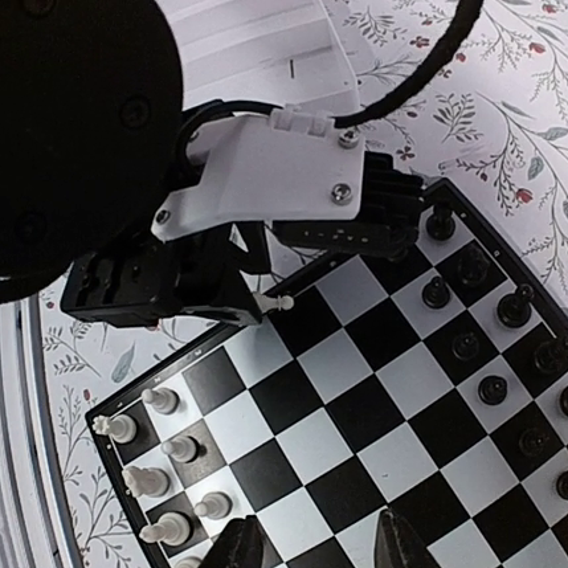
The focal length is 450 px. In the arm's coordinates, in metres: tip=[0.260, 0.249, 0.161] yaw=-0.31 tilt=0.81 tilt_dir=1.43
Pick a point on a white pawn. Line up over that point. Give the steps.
White pawn: pixel (119, 426)
Spot straight below the gripper: (363, 493)
Gap right in the picture: about -0.142 m
Gap up in the picture: about 0.036 m
Picture right, in the arm's axes = (cos(yaw), sin(yaw)) = (cos(-0.31), sin(-0.31)) = (0.952, -0.305)
Picture up, in the arm's axes = (-sin(yaw), cos(yaw)) = (0.305, 0.952)
Move = gap right * picture right + gap up * picture up = -0.142 * (0.952, -0.305) + 0.036 * (0.305, 0.952) = (-0.124, 0.078) m
Goal = tip + move = (0.260, 0.249) + (-0.124, 0.078) = (0.136, 0.327) m
Length of the move = sqrt((-0.124)^2 + 0.078^2) = 0.146 m
Lined up to begin with (within 0.02 m)? 0.146 >= 0.02, so no
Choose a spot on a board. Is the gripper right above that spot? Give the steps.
Board: pixel (338, 412)
Spot straight below the gripper: (363, 493)
Gap right in the picture: about -0.012 m
Gap up in the picture: about 0.043 m
Picture right, in the arm's axes = (cos(yaw), sin(yaw)) = (cos(-0.31), sin(-0.31)) = (0.952, -0.305)
Picture up, in the arm's axes = (-sin(yaw), cos(yaw)) = (0.305, 0.952)
Move = gap right * picture right + gap up * picture up = -0.012 * (0.952, -0.305) + 0.043 * (0.305, 0.952) = (0.002, 0.045) m
Goal = tip + move = (0.260, 0.249) + (0.002, 0.045) = (0.262, 0.294) m
Length of the move = sqrt(0.002^2 + 0.045^2) = 0.045 m
Lined up (within 0.02 m)? 0.045 >= 0.02, so no
